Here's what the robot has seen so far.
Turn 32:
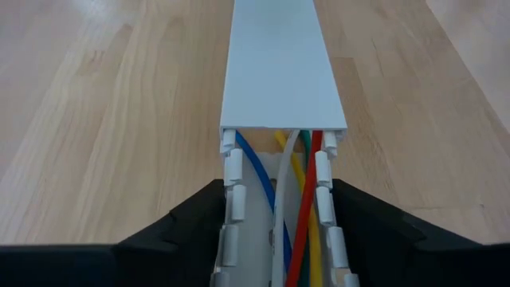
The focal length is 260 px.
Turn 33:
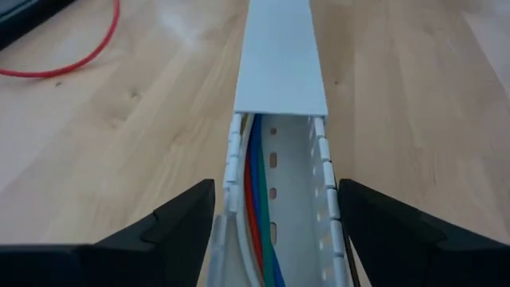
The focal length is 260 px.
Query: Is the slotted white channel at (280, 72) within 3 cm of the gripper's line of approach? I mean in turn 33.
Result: no
